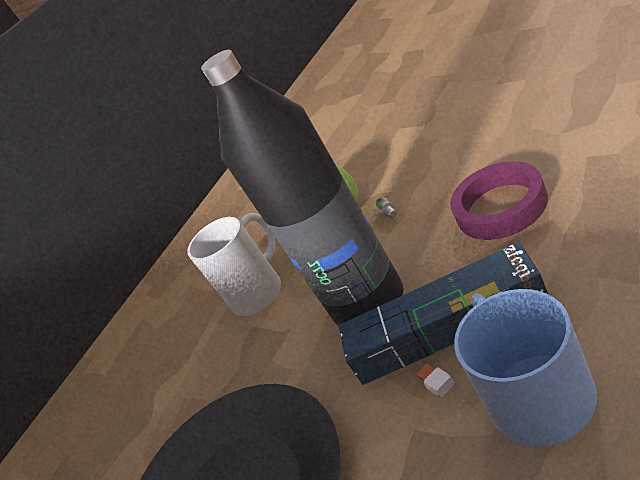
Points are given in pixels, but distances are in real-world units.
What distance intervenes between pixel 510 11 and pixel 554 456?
79.7cm

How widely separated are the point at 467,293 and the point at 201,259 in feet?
1.017

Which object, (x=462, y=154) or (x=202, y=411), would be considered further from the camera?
(x=462, y=154)

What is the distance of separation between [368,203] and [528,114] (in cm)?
23.2

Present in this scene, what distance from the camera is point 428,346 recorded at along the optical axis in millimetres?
635

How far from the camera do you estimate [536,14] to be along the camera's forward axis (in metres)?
1.040

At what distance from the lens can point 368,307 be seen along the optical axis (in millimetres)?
694

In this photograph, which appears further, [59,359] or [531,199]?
[59,359]

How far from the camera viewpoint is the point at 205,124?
126.7 cm

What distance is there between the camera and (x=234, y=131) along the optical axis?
58.2cm

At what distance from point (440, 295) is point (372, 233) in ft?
0.319

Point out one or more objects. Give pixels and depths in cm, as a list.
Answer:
- mug [237, 263]: 77.8 cm

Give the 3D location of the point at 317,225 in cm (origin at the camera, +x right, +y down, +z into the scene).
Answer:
(-0.2, -1.4, 62.8)

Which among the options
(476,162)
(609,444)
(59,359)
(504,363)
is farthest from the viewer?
(59,359)

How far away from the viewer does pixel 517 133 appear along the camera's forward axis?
0.838 m

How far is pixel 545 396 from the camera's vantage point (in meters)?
0.486

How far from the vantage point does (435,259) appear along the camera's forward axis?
29.07 inches

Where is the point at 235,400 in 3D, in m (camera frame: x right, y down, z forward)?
(-0.087, 0.166, 0.696)
